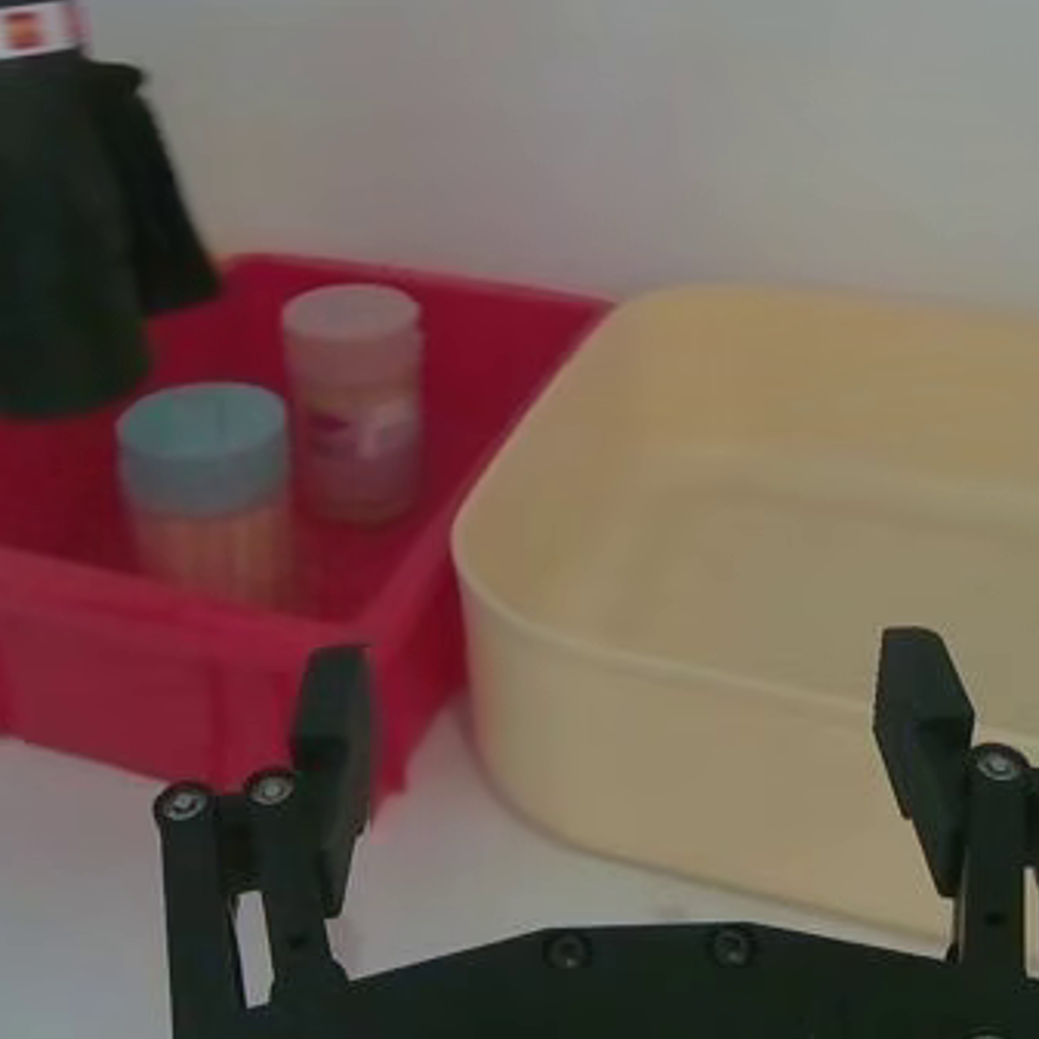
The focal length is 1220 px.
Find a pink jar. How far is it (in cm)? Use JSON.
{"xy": [356, 399], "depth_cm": 43.7}
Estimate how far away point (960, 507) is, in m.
0.49
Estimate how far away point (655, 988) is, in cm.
10.6
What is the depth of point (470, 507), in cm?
33.6
